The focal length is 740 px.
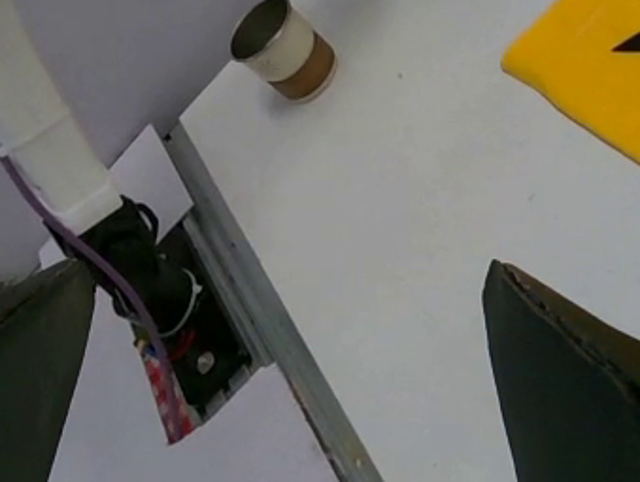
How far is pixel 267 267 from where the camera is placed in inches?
26.29

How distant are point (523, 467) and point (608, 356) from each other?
0.038 meters

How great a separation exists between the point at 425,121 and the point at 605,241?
7.92 inches

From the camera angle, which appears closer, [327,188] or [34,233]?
[327,188]

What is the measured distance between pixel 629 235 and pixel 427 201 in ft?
0.537

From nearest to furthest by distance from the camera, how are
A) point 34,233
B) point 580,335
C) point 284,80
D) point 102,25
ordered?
point 580,335 → point 284,80 → point 102,25 → point 34,233

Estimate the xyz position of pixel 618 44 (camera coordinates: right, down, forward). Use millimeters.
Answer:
(216, -142, 525)

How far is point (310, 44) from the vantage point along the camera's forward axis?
69.8cm

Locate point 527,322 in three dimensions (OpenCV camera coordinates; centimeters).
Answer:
(3.4, 1.3, 12.2)

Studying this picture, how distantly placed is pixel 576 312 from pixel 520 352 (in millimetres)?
15

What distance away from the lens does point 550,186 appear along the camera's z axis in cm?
51.5

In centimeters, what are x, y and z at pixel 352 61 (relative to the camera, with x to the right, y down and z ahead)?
(3.2, -17.7, 71.9)

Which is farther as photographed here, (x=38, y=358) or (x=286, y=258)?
(x=286, y=258)

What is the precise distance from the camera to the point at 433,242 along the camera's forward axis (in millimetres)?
561

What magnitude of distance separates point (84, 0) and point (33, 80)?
12.93 inches

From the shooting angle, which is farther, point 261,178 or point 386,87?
point 261,178

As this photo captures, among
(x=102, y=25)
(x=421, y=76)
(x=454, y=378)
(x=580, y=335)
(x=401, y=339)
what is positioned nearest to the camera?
(x=580, y=335)

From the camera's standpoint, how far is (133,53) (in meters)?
0.861

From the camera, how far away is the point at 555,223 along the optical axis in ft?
1.637

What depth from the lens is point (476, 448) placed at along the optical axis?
469 mm

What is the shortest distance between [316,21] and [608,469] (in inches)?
29.46

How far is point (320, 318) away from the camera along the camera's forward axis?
0.600 meters

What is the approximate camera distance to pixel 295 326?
2.020 feet
